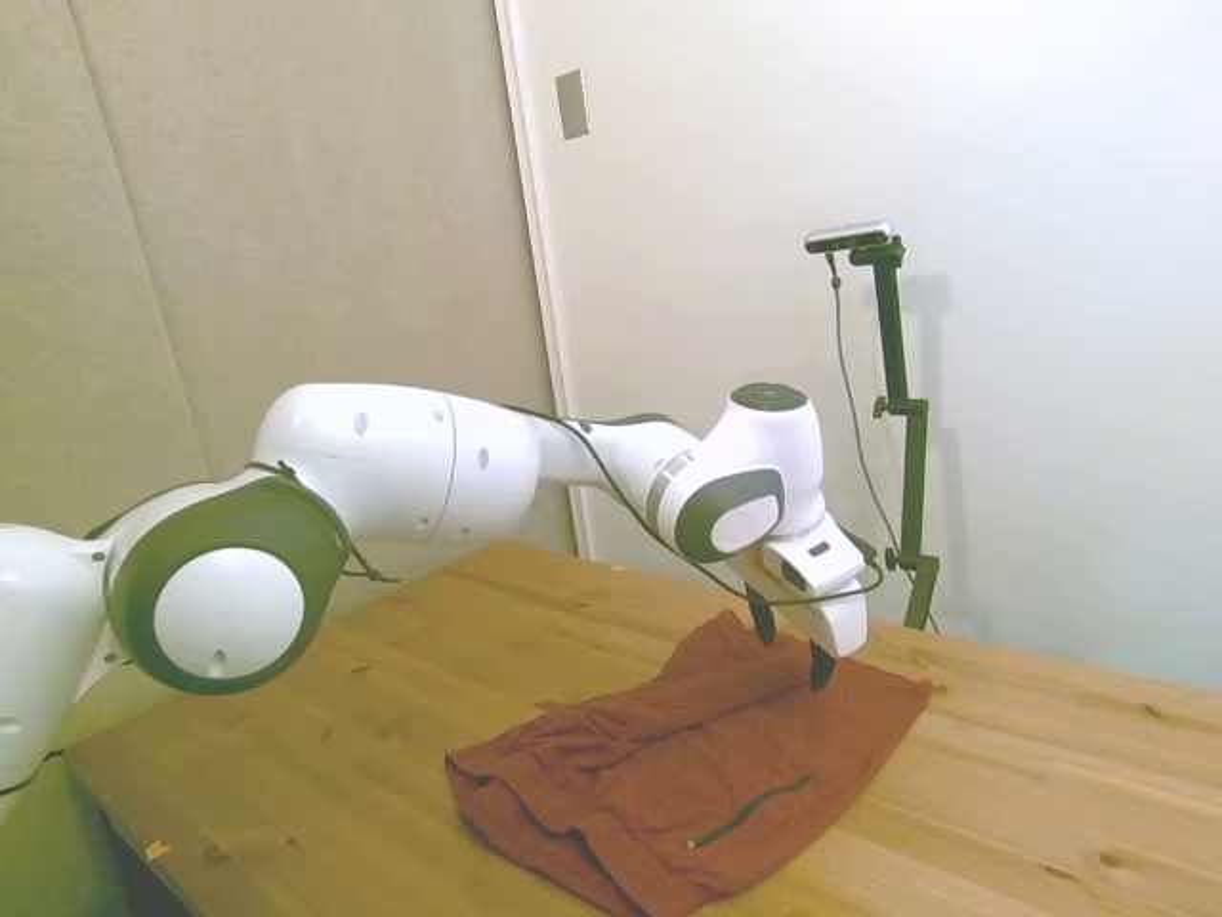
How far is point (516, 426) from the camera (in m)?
0.521
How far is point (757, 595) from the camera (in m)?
0.839
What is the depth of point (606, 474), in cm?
70.6
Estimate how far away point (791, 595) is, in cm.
74.8
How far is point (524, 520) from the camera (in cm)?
53.3
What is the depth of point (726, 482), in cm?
62.6
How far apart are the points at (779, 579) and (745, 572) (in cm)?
6.7
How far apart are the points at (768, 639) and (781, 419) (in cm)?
33.7
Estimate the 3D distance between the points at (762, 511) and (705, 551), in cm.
6.0
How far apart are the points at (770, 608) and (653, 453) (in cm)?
28.2
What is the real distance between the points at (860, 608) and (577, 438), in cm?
30.6
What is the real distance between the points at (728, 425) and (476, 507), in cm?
25.6
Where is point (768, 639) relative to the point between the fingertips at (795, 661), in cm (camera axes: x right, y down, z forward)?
-2.5, -1.9, 2.7
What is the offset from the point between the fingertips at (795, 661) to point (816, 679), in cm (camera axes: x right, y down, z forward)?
0.9, 0.3, -5.5
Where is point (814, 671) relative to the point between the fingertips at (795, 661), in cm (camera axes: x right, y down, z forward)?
0.6, -0.6, -5.8
